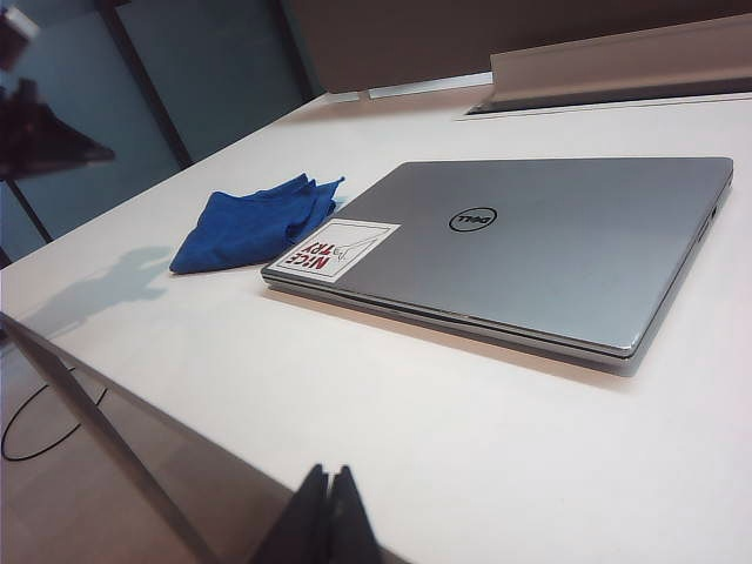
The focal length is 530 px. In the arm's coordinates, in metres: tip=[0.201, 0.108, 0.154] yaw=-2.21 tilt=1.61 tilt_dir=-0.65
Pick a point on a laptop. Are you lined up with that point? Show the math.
Laptop: pixel (557, 257)
Spot straight below the gripper: below the image
Gap right in the image ≈ 0.095 m
Gap up in the image ≈ 0.260 m
Image right, in the arm's axes = (cos(yaw), sin(yaw)) = (cos(-2.21), sin(-2.21)) = (-0.597, -0.803)
Image up, in the arm's axes = (-sin(yaw), cos(yaw)) = (0.803, -0.597)
Move = gap right · image right + gap up · image up = 0.095 · (-0.597, -0.803) + 0.260 · (0.803, -0.597) = (0.152, -0.232) m
New position = tip + move = (0.201, 0.108) + (0.152, -0.232) = (0.353, -0.124) m
Distance to move = √(0.152² + (-0.232)²) = 0.277 m
Lined up (within 0.02 m)? 0.277 ≥ 0.02, so no
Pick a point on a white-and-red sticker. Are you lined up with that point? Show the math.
White-and-red sticker: pixel (343, 241)
Spot straight below the gripper: below the image
Gap right in the image ≈ -0.067 m
Gap up in the image ≈ 0.371 m
Image right, in the arm's axes = (cos(yaw), sin(yaw)) = (cos(-2.21), sin(-2.21)) = (-0.597, -0.803)
Image up, in the arm's axes = (-sin(yaw), cos(yaw)) = (0.803, -0.597)
Move = gap right · image right + gap up · image up = -0.067 · (-0.597, -0.803) + 0.371 · (0.803, -0.597) = (0.338, -0.168) m
New position = tip + move = (0.201, 0.108) + (0.338, -0.168) = (0.539, -0.060) m
Distance to move = √(0.338² + (-0.168)²) = 0.377 m
Lined up (within 0.02 m)? 0.377 ≥ 0.02, so no
